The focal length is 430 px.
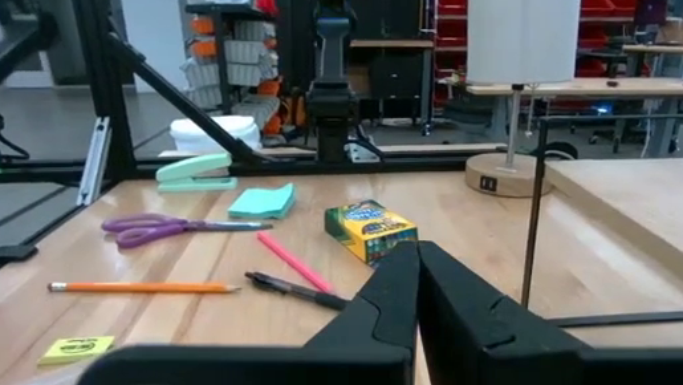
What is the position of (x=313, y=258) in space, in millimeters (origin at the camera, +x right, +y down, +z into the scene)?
(-30, 72, 480)

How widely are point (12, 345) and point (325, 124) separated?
503mm

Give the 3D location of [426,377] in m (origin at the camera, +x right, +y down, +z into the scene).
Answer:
(0.062, 0.135, 0.311)

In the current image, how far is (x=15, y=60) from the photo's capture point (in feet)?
2.459

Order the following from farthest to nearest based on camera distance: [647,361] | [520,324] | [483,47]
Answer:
[483,47]
[520,324]
[647,361]

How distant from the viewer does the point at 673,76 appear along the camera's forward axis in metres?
3.081

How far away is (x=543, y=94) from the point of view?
231.6 centimetres

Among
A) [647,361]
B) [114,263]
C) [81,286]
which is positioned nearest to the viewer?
[647,361]

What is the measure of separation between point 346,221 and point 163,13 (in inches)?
178.82

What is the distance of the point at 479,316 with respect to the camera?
0.216ft

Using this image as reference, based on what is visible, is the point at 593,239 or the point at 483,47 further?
the point at 483,47

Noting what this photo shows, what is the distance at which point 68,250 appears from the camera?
51.7 cm

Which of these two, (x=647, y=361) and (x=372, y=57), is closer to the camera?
(x=647, y=361)

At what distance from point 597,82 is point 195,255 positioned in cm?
285.9

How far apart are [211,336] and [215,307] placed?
4.1 cm

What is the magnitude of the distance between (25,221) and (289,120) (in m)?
3.122

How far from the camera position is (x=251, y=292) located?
42.4 cm

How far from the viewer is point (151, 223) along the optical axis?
1.837ft

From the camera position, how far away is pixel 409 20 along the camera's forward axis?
3.792 m

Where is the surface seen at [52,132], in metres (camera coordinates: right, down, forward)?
(-2.110, -0.444, 3.276)

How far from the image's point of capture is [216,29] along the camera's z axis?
2.457 m

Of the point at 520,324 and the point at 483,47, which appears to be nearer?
the point at 520,324

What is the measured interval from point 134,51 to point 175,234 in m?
0.323
